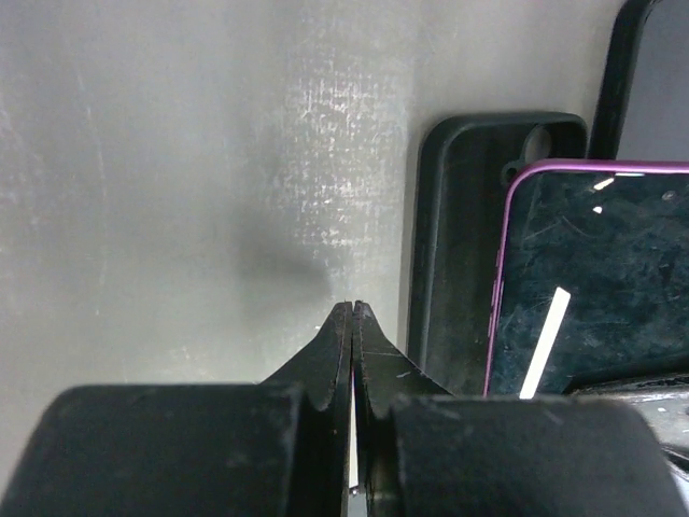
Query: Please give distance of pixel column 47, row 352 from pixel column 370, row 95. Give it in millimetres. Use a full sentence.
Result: The straight-line distance between pixel column 47, row 352 and pixel column 370, row 95 is 127 mm.
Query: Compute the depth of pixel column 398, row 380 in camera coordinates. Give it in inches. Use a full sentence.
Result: The estimated depth of pixel column 398, row 380 from the camera is 3.2 in.
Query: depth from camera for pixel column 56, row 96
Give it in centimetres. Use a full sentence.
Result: Pixel column 56, row 96 lies at roughly 10.2 cm from the camera.
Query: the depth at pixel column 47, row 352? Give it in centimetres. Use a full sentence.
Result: Seen from the camera, pixel column 47, row 352 lies at a depth of 12.4 cm.
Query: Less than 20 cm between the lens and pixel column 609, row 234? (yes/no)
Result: Yes.
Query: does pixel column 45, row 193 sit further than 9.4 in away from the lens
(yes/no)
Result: No.
